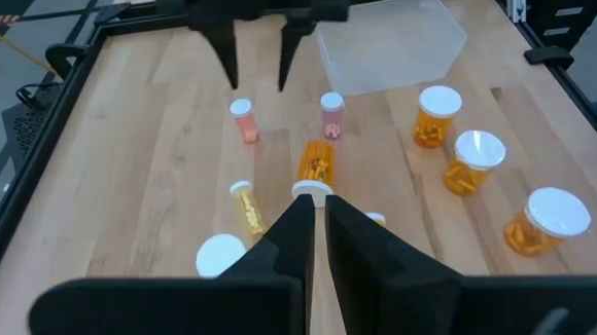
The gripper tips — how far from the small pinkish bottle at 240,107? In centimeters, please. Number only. 31.2
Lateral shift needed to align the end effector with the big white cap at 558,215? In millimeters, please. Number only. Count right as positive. +216
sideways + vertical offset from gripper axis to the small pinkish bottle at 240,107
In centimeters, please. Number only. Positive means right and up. [-7.1, -3.0]
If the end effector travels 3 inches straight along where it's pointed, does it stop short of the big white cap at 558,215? yes
